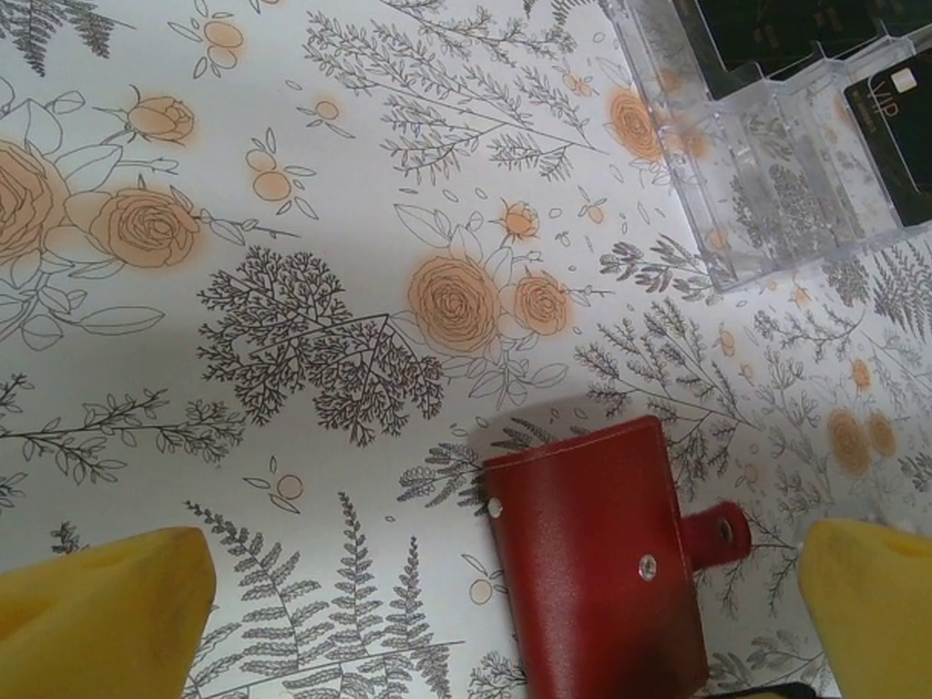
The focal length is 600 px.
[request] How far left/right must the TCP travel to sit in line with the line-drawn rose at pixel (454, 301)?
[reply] Left 0.7 in
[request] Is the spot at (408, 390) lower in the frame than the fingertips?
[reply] No
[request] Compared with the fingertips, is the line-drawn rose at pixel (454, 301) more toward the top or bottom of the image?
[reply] Top
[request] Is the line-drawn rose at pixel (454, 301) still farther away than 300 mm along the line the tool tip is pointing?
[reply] No
